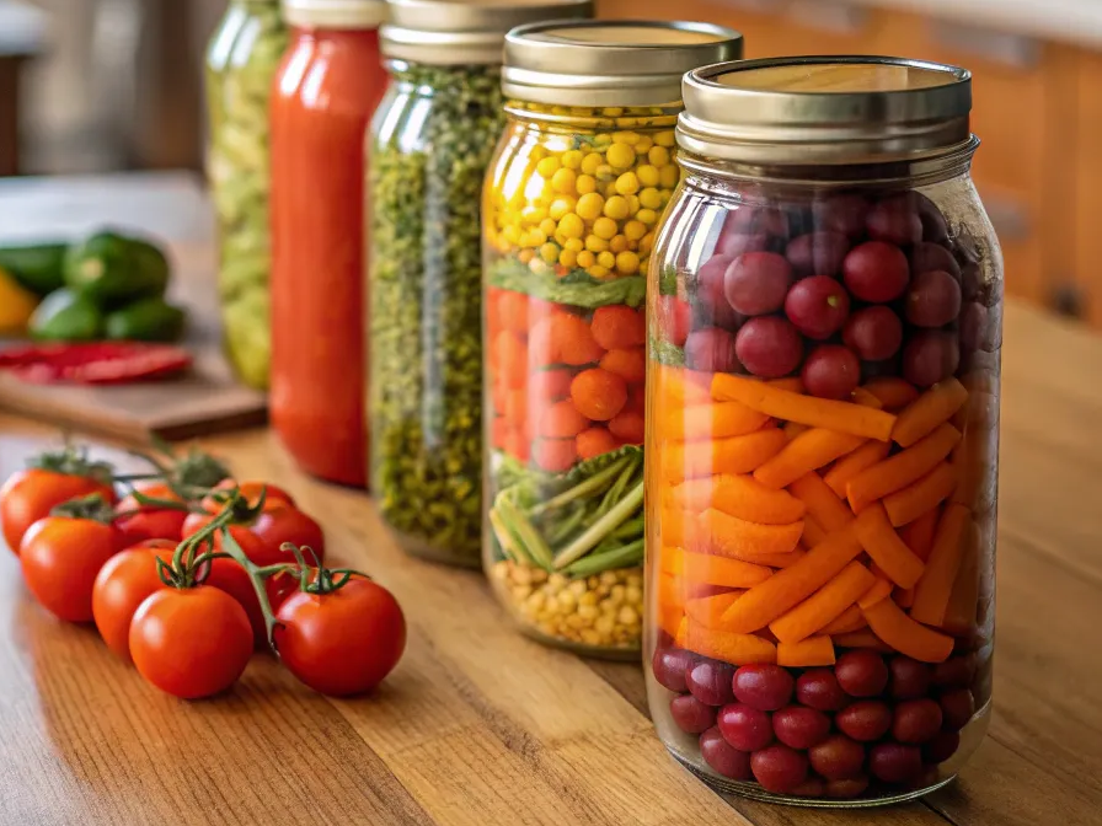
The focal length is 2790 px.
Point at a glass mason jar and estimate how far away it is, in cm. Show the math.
Location: (822, 434)
Opposite edges: (817, 802), (827, 62)
Size in pixels = √((827 − 817)² + (802 − 62)²) = 740 px
Real size ≈ 18.2 cm
Depth = focal length × real size / size in pixels = 2790 × 18.2 / 740 = 68.6 cm
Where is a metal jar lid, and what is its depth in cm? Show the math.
Location: (824, 110)
Opposite edges: (678, 118), (969, 105)
Size in pixels = √((969 − 678)² + (118 − 105)²) = 291 px
Real size ≈ 7.0 cm
Depth = focal length × real size / size in pixels = 2790 × 7.0 / 291 = 67.1 cm
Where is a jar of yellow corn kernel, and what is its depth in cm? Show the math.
Location: (577, 316)
Opposite edges: (552, 644), (597, 25)
Size in pixels = √((597 − 552)² + (644 − 25)²) = 621 px
Real size ≈ 17.1 cm
Depth = focal length × real size / size in pixels = 2790 × 17.1 / 621 = 76.8 cm
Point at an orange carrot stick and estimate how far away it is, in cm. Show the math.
Location: (804, 407)
Opposite edges: (713, 385), (891, 429)
Size in pixels = √((891 − 713)² + (429 − 385)²) = 183 px
Real size ≈ 4.4 cm
Depth = focal length × real size / size in pixels = 2790 × 4.4 / 183 = 67.1 cm
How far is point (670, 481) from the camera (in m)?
0.708
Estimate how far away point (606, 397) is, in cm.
76.2
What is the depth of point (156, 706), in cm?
76.7
